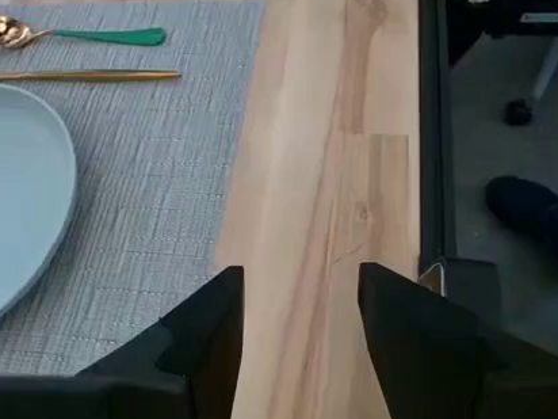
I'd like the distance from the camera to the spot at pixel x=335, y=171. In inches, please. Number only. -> 11.3
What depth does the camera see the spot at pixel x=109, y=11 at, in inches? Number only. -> 14.7
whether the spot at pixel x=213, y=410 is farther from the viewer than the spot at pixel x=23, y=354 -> nope
